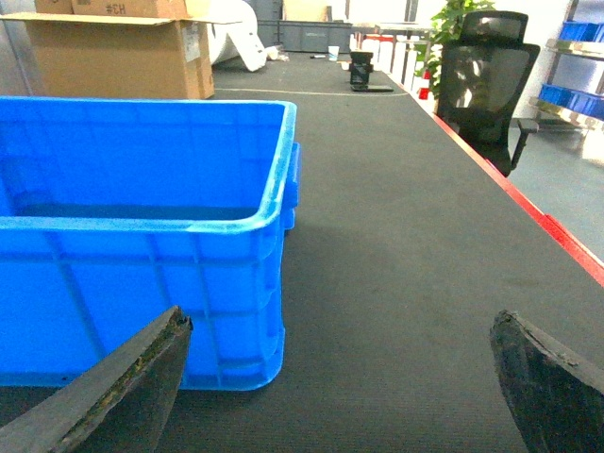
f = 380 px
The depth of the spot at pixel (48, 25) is 1.040 metres.
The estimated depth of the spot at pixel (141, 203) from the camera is 0.568 metres.
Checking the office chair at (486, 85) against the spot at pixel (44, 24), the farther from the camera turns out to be the office chair at (486, 85).
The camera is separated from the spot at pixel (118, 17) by 1.008 metres.
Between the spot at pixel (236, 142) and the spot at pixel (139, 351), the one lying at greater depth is the spot at pixel (236, 142).
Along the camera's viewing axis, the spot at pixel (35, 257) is 0.239 metres out.
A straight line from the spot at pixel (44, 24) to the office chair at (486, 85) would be 2.052 metres long.
